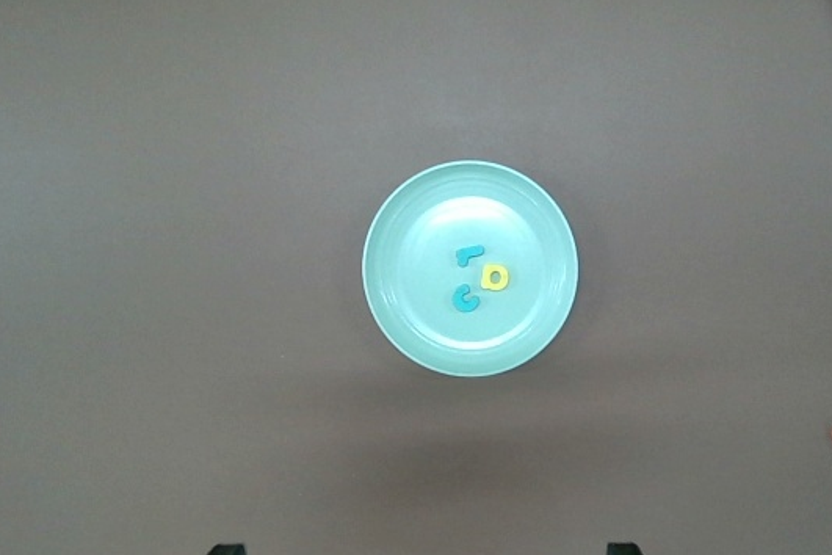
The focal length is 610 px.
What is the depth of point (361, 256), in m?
0.58
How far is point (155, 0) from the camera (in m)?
0.55
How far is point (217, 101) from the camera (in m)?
0.56
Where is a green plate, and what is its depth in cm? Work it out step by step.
Position in the image: (470, 253)
Edges: (362, 268), (577, 268)
Span in pixels = 577 - 362 = 215 px
Physical span: about 19.7 cm
Distance = focal length * physical span / span in pixels = 610 * 19.7 / 215 = 55.9 cm
